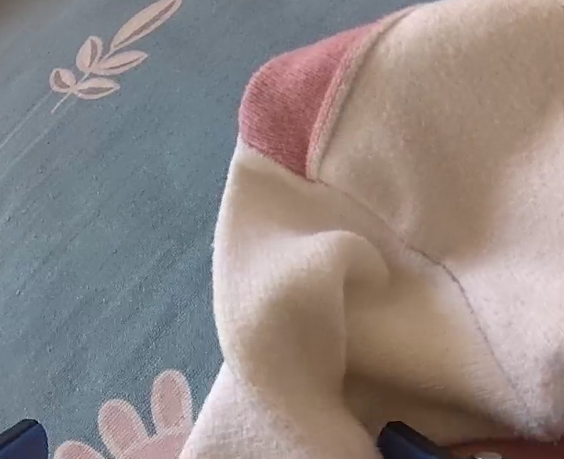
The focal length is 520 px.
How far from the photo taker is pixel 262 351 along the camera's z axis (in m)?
0.121

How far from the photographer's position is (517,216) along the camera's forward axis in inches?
5.50

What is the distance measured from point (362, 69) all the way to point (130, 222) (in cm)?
13.8

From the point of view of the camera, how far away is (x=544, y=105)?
0.139 m

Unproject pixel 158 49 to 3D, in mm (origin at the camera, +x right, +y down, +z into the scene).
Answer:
(-76, -118, 312)

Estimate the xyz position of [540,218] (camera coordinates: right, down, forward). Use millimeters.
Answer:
(74, -5, 133)

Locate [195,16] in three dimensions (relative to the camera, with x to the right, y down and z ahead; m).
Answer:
(-0.053, -0.144, 0.321)

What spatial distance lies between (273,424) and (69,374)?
0.129 m

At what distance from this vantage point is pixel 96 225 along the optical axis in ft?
0.809

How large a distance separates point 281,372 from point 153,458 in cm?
8.8

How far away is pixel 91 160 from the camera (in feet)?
0.902

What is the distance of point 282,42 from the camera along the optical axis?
0.924ft

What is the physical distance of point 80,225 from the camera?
0.820 feet

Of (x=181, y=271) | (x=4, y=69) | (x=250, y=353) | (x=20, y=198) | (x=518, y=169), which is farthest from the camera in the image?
(x=4, y=69)

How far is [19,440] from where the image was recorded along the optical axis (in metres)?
0.109

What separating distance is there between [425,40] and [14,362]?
22.1 centimetres

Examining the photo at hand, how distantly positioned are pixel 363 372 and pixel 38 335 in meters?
0.161

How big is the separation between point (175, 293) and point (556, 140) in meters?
0.158

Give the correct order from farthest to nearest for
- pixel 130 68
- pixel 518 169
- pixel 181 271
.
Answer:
1. pixel 130 68
2. pixel 181 271
3. pixel 518 169

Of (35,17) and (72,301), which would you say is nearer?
(72,301)

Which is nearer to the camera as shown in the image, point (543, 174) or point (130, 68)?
point (543, 174)

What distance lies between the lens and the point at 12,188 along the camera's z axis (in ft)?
0.930

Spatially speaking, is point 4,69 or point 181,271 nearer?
point 181,271
